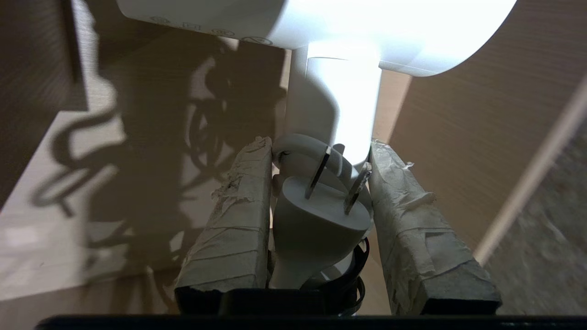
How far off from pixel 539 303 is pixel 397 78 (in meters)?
0.244

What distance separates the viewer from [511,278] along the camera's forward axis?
0.947 feet

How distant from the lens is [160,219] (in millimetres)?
242

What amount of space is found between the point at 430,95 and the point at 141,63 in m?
0.223

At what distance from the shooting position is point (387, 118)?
0.286 meters

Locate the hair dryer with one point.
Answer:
[339,105]

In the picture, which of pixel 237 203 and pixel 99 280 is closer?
pixel 237 203

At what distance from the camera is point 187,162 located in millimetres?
228

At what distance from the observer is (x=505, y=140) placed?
0.197 metres

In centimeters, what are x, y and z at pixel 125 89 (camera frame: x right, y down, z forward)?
(-10.8, -4.9, 18.5)

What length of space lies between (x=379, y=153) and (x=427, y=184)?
6.18 inches

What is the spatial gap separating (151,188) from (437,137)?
0.234 metres

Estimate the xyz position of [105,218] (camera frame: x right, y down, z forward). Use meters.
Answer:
(-0.143, 0.040, 0.220)

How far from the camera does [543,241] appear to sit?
262 mm

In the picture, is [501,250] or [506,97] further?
[501,250]

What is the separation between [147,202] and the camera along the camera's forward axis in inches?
9.03

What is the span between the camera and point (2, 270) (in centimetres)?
20.6

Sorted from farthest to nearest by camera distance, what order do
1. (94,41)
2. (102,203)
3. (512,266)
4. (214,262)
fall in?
(512,266) > (102,203) > (94,41) > (214,262)

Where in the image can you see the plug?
(316,215)
